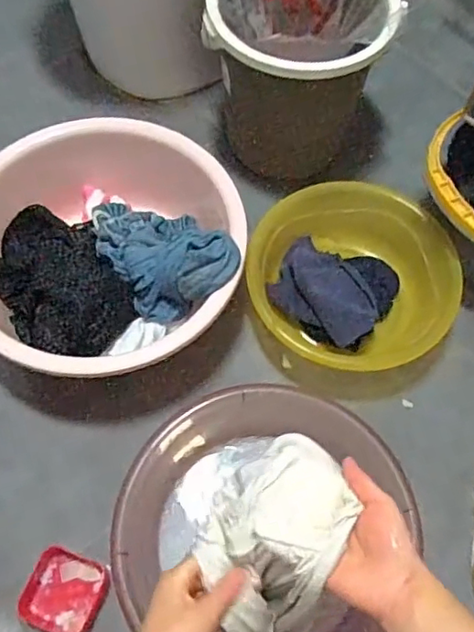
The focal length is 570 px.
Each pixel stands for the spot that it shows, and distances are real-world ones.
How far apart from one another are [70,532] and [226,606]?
39.6 centimetres

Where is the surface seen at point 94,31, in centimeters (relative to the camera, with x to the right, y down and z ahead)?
(-24.9, -49.7, 102.0)

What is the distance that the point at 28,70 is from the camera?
40.78 inches

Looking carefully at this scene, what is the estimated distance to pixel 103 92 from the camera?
105.4 centimetres

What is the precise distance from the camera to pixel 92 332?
2.576ft

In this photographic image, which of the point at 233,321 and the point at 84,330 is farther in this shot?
the point at 233,321

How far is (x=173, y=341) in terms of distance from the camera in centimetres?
74.6

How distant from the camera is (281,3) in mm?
866

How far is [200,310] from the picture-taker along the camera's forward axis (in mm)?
741

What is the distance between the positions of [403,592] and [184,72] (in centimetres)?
91.3

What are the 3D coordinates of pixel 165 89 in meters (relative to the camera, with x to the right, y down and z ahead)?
(-0.130, -0.409, 1.049)

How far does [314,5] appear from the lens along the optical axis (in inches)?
34.47

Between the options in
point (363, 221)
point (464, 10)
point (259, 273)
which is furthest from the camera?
point (464, 10)

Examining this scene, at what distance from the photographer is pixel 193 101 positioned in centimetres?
105.3

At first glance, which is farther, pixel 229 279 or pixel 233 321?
pixel 233 321

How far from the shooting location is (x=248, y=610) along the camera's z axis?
1.596ft

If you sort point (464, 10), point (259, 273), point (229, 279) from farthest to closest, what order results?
point (464, 10) > point (259, 273) > point (229, 279)

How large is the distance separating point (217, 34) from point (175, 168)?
243mm

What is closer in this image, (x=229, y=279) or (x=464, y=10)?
(x=229, y=279)

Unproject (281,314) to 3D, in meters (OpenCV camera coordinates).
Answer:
(0.067, -0.002, 0.865)

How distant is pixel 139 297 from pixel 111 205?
169 mm

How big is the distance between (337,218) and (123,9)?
519mm

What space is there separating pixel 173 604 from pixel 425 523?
0.477m
